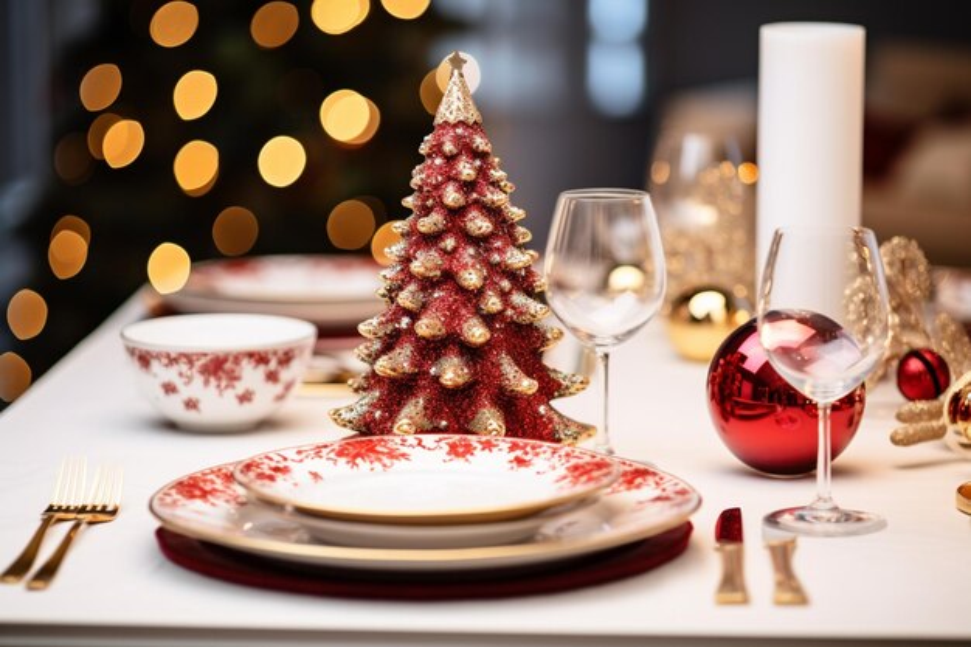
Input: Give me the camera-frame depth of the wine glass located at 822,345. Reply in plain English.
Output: Measured from the camera, the wine glass located at 822,345 is 1.29 m away.
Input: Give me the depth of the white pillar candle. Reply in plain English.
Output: Measured from the camera, the white pillar candle is 1.66 m away.
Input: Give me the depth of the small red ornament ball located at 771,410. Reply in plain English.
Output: Measured from the camera, the small red ornament ball located at 771,410 is 1.41 m away.
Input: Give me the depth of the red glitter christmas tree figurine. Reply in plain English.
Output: Measured from the camera, the red glitter christmas tree figurine is 1.45 m away.
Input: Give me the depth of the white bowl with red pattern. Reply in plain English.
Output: Measured from the camera, the white bowl with red pattern is 1.53 m away.
